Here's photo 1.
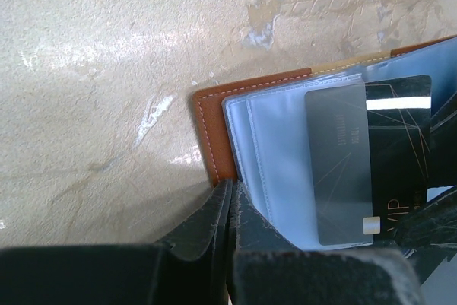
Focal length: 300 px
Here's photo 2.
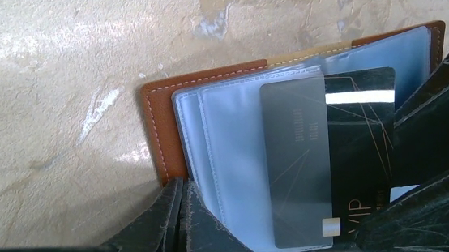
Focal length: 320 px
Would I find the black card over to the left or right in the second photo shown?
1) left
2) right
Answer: 2
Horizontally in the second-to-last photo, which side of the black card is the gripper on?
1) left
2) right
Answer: 1
